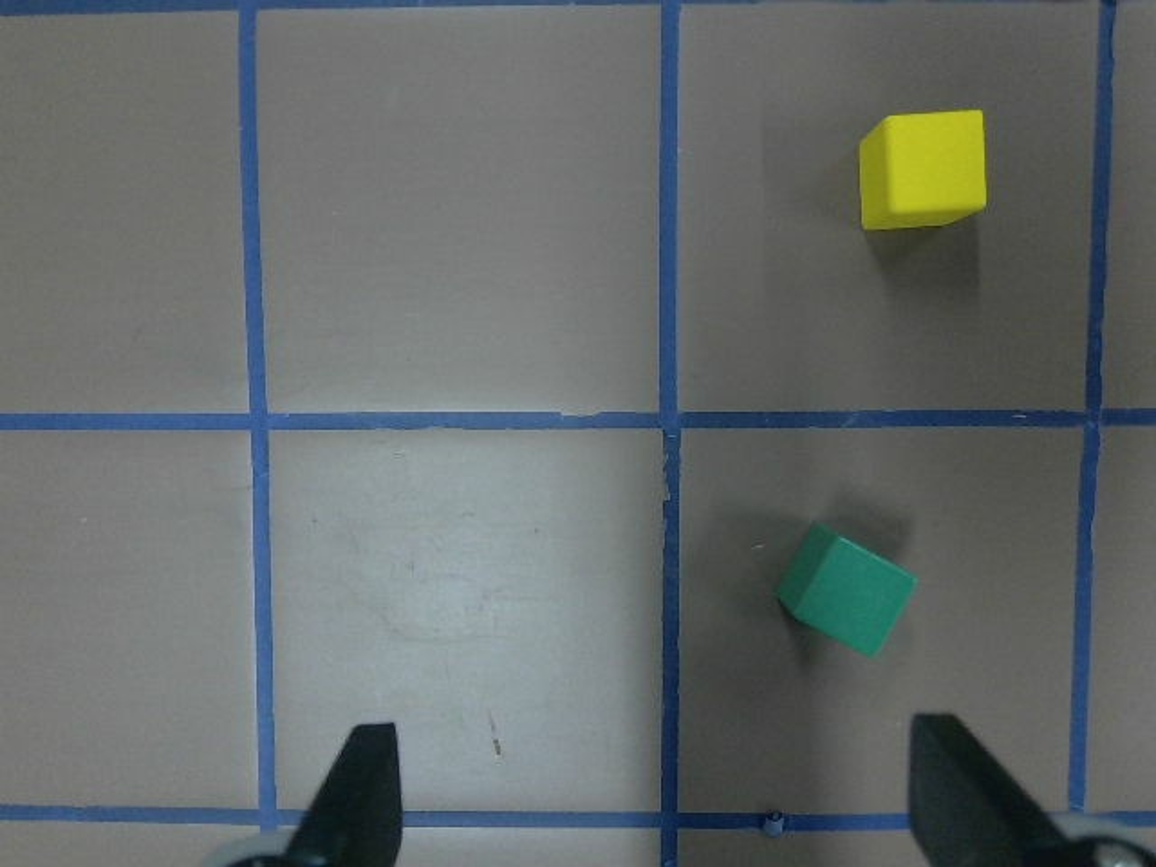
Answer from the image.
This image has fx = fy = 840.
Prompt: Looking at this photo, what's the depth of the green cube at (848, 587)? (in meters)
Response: 0.435

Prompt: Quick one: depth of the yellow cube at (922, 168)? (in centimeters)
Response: 42.3

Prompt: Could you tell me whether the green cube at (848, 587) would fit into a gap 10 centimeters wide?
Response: Yep

